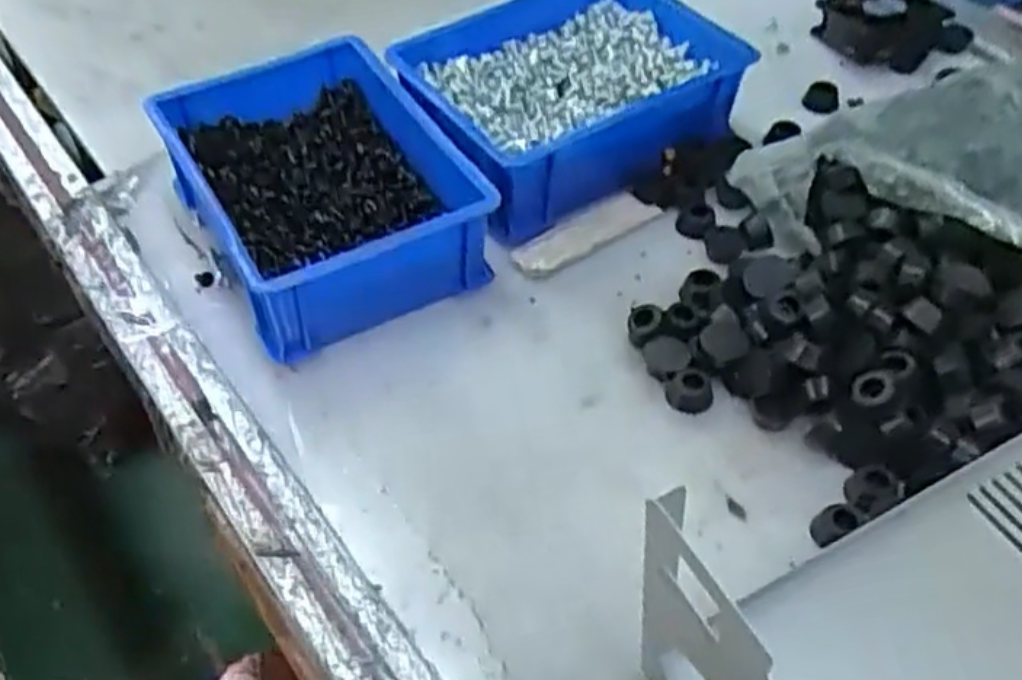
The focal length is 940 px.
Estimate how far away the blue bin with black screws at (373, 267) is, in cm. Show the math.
Opposite edges: (284, 56), (391, 319)
True size ≈ 17.2 cm
Size in pixels = √((391 − 284)² + (319 − 56)²) = 284 px
Distance = focal length × true size / size in pixels = 940 × 17.2 / 284 = 56.9 cm
